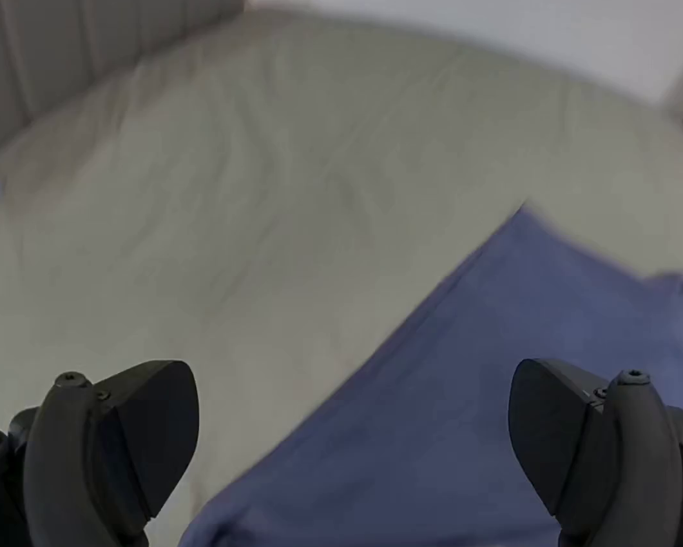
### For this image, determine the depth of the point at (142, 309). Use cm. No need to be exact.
31 centimeters

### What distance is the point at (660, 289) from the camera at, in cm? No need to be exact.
35 centimeters

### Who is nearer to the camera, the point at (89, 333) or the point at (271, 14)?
the point at (89, 333)

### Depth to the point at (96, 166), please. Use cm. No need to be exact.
42 centimeters

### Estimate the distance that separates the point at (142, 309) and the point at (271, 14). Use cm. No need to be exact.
95 centimeters

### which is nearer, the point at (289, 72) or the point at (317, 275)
the point at (317, 275)

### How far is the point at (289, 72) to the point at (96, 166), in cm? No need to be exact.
38 centimeters

